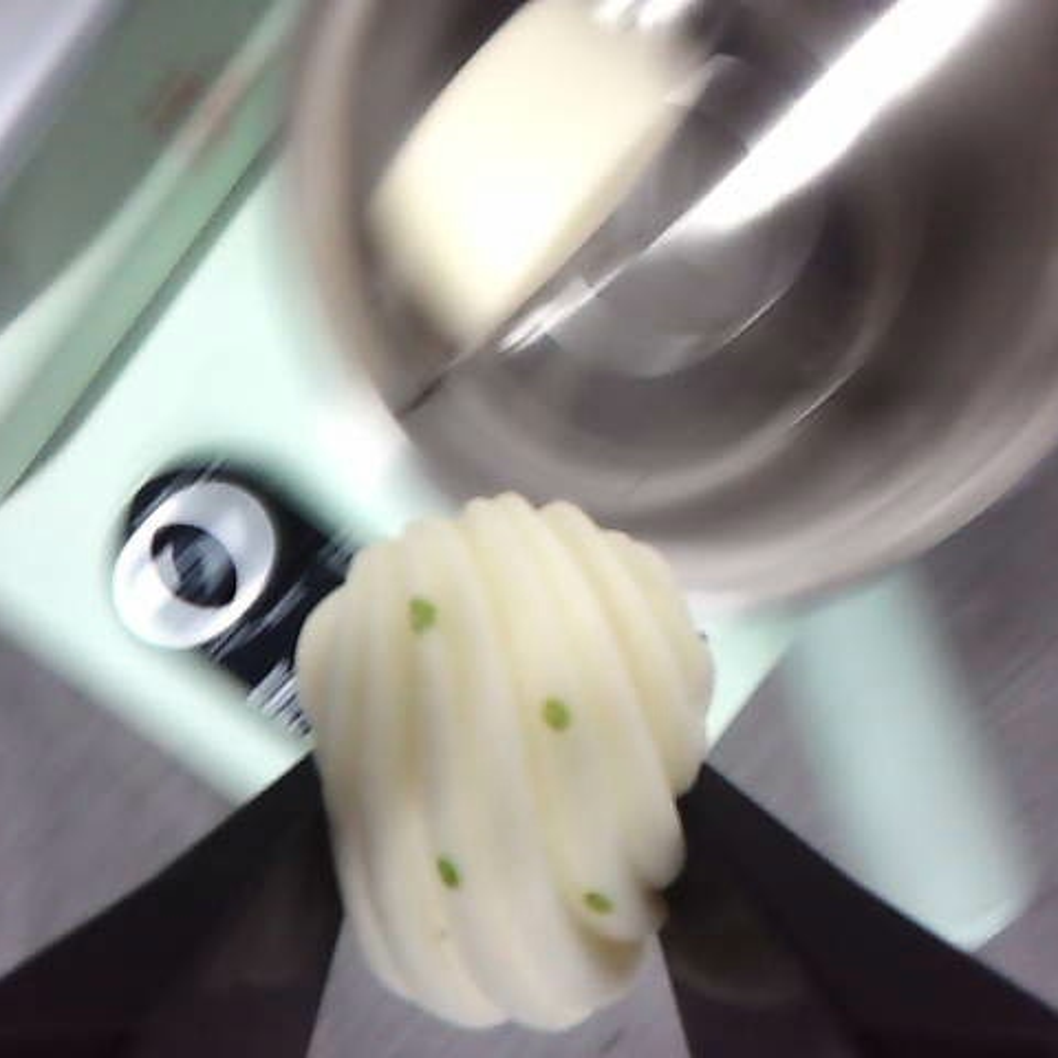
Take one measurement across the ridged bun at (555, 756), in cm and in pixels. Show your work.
Actual size ≈ 4.0 cm
Endpoints: (327, 805), (706, 724)
Size in the image = √((706 − 327)² + (805 − 724)²) = 388 px
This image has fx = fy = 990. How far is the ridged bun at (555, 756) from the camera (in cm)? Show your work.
Distance from the camera = focal length × actual size ÷ size in the image = 990 × 4.0 ÷ 388 = 10.2 cm
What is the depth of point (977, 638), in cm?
32.2
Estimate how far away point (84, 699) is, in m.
0.309
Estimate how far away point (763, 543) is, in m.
0.179
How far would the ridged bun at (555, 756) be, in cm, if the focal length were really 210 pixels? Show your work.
Distance from the camera = focal length × actual size ÷ size in the image = 210 × 4.0 ÷ 388 = 2.2 cm
